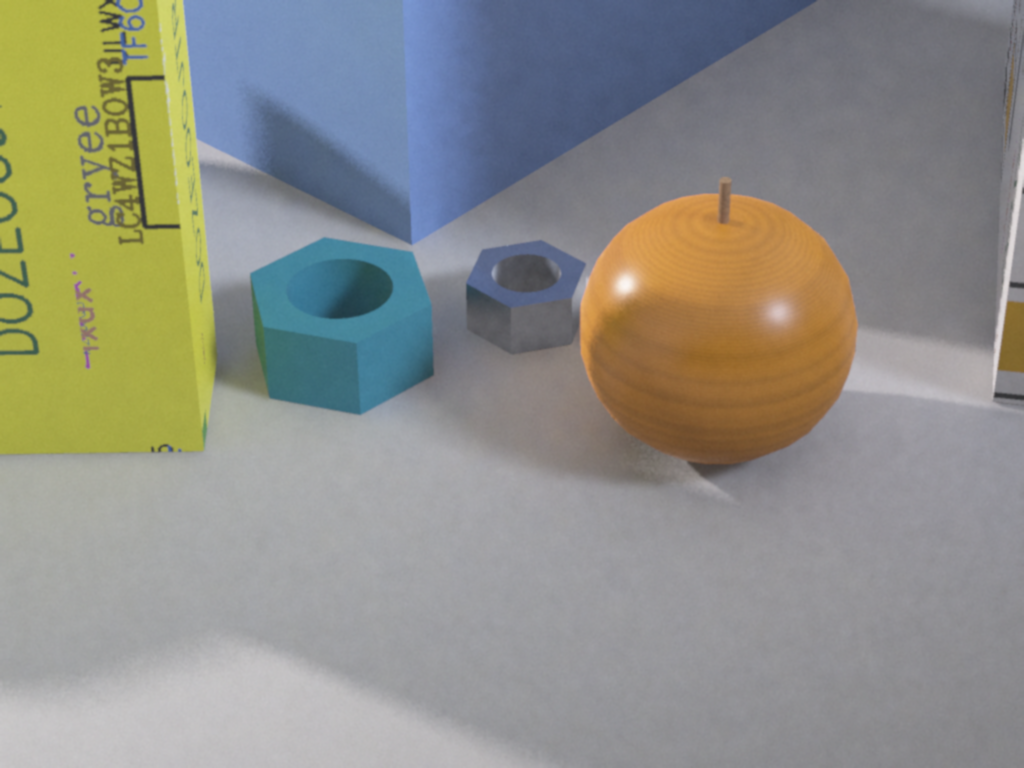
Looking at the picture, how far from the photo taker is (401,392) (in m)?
0.556

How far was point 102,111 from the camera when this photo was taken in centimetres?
48.7

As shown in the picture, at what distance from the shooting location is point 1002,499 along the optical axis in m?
0.524

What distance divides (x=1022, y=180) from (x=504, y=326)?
0.124 m

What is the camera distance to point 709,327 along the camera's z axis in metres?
0.498

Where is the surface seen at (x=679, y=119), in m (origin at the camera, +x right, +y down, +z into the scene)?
(0.045, -0.072, 0.655)

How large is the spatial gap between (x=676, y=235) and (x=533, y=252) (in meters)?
0.075

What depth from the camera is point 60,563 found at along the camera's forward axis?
1.671ft

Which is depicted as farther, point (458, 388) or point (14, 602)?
point (458, 388)

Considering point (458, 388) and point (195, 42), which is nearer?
point (458, 388)

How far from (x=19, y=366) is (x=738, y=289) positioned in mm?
156

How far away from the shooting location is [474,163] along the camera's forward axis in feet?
2.010

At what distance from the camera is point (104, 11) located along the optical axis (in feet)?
1.553

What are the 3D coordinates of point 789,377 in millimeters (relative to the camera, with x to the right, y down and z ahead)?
(58, -1, 503)

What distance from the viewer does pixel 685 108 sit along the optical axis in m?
0.660

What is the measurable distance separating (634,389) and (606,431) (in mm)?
37

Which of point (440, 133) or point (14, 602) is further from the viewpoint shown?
point (440, 133)
